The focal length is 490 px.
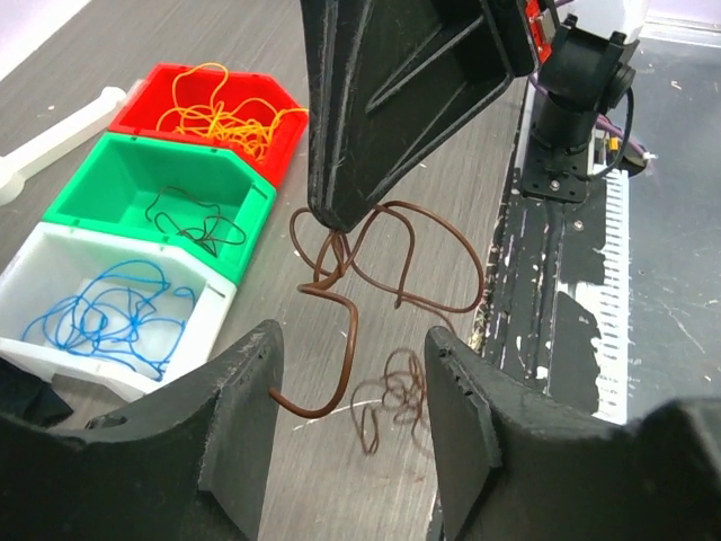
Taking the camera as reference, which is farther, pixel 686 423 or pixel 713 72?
pixel 713 72

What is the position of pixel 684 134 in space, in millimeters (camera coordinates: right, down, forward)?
(396, -166, 591)

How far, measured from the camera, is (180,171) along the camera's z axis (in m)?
0.510

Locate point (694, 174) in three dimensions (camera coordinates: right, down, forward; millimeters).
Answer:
(385, -111, 557)

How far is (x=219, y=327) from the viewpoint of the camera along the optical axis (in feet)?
1.414

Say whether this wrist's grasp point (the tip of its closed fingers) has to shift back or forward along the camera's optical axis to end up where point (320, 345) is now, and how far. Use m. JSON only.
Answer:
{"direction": "forward", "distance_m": 0.302}

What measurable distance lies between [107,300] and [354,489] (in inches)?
11.62

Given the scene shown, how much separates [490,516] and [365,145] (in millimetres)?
105

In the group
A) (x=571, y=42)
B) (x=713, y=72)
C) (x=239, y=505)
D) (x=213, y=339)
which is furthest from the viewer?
(x=713, y=72)

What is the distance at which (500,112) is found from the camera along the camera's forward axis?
62.1cm

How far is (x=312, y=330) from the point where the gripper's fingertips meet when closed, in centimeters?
31.5

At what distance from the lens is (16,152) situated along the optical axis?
565mm

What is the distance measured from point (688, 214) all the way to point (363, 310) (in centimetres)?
37.1

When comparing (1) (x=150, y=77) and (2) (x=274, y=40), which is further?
(2) (x=274, y=40)

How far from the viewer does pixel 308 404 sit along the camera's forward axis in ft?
1.383

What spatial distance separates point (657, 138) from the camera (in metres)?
0.589

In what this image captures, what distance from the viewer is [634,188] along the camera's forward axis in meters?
0.546

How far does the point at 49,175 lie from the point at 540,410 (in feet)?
2.132

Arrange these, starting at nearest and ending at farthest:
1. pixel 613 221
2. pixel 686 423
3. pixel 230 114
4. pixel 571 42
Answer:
1. pixel 686 423
2. pixel 571 42
3. pixel 613 221
4. pixel 230 114

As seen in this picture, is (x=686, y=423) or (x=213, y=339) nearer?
(x=686, y=423)

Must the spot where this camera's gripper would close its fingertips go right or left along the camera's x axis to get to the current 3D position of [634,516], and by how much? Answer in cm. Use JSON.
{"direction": "right", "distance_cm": 2.7}

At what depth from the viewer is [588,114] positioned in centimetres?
52.2

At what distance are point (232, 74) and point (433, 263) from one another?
0.309m

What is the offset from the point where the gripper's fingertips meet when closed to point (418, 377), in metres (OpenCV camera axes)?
(0.055, 0.076, 0.285)

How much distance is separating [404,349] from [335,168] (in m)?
0.326

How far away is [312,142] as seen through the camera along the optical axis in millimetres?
148

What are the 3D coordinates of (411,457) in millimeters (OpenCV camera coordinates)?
(42, 153, 397)
